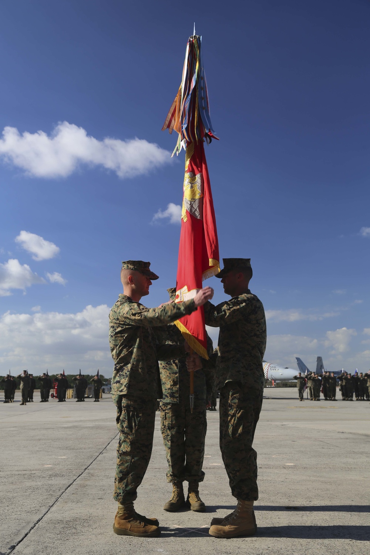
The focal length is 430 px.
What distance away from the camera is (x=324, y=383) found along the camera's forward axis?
27469mm

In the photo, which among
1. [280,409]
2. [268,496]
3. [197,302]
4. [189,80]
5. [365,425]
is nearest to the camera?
[197,302]

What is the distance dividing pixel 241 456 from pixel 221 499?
1.12 meters

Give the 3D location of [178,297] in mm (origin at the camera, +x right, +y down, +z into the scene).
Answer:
(-70, 207, 4371)

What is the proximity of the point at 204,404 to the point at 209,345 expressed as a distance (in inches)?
24.0

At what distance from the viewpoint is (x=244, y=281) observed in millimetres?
3770

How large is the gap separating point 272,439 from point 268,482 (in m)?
3.76

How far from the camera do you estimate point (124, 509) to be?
3219mm

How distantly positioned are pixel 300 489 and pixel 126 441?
2.19 meters

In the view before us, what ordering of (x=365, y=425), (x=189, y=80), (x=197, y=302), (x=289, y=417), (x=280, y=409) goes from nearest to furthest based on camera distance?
1. (x=197, y=302)
2. (x=189, y=80)
3. (x=365, y=425)
4. (x=289, y=417)
5. (x=280, y=409)

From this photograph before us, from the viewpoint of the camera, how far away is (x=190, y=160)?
16.6 ft

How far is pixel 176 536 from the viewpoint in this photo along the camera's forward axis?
10.2ft

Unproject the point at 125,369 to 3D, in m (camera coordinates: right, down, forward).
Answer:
(-0.48, 0.74, 3.42)

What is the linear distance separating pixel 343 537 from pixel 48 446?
5.67 m

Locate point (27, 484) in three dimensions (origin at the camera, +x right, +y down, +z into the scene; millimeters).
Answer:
(-1715, 2257, 4648)

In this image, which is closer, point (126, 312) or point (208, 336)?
point (126, 312)

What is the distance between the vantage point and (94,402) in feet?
86.5

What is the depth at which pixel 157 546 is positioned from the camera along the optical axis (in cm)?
289

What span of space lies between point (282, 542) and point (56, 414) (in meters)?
13.5

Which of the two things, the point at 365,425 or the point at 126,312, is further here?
the point at 365,425

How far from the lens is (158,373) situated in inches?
140

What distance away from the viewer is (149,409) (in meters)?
3.39
